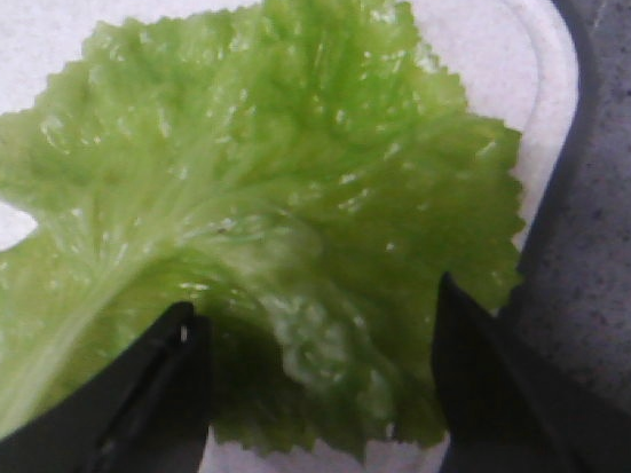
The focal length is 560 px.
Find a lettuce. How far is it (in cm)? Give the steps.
Location: (277, 164)
Edges: (32, 215), (517, 208)
Size in the image = √((517 - 32)² + (215 - 208)²) = 485 px
Real size ≈ 10.9 cm
Distance = focal length × real size / size in the image = 560 × 10.9 / 485 = 12.6 cm
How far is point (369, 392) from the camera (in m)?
0.105
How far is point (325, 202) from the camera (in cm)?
12.0
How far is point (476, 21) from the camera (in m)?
0.150
